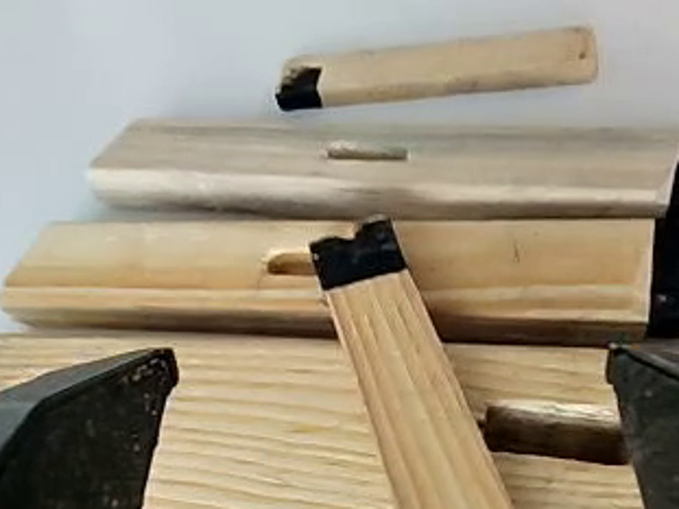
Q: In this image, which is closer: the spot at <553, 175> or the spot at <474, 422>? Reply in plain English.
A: Looks like the spot at <474, 422>.
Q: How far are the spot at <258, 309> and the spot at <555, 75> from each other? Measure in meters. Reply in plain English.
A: About 0.162 metres.
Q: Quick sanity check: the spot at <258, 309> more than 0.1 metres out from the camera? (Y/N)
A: Y
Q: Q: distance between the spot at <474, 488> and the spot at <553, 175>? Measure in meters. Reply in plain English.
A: Straight line: 0.119 metres.
